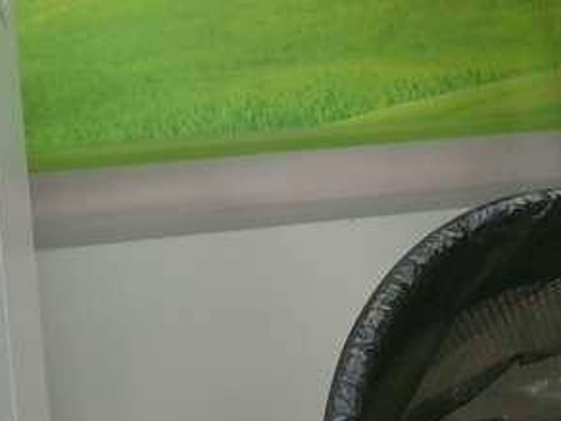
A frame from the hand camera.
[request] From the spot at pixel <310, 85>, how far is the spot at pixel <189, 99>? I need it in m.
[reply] approximately 0.138 metres
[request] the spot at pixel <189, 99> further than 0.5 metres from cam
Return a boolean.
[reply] true
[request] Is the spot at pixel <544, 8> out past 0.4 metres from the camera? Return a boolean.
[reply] true
